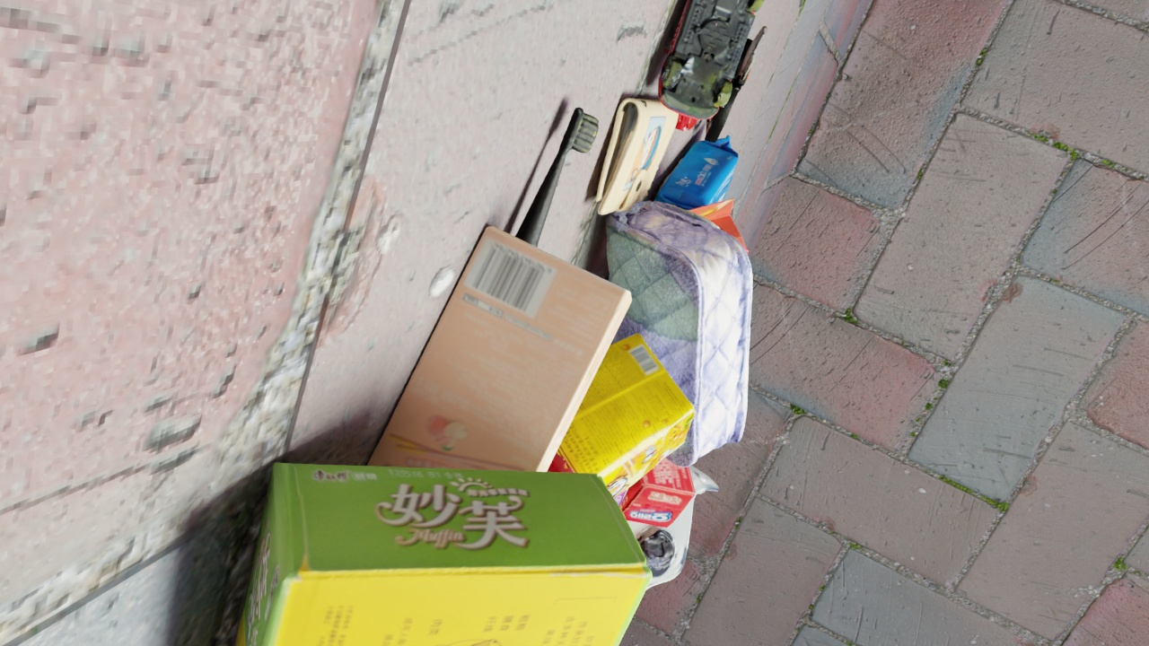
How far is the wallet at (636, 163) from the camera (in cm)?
61.6
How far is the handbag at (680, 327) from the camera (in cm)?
66.8
